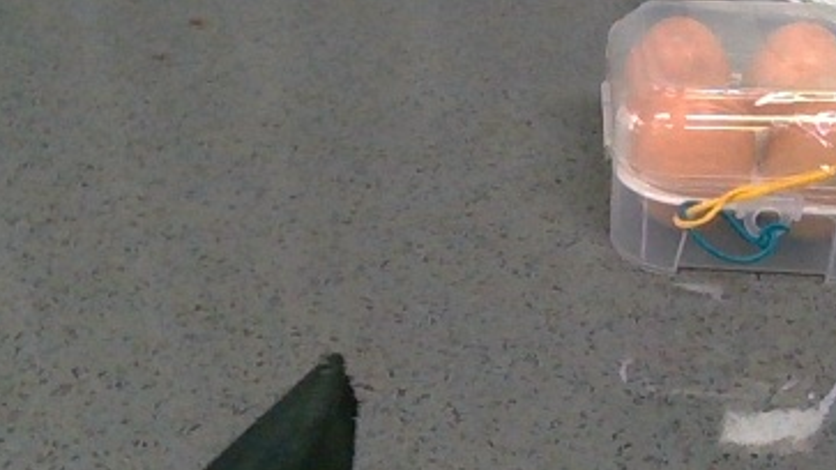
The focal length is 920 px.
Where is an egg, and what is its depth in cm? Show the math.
Position in the image: (680, 54)
Edges: (630, 57), (724, 50)
Apparent size = sqrt((724 - 630)^2 + (57 - 50)^2) = 94 px
Actual size: about 3.3 cm
Depth = focal length * actual size / apparent size = 920 * 3.3 / 94 = 32.3 cm
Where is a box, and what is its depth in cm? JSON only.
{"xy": [756, 114], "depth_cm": 29.3}
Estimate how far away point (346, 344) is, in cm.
28.0
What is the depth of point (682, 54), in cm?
32.3
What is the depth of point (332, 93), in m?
0.421
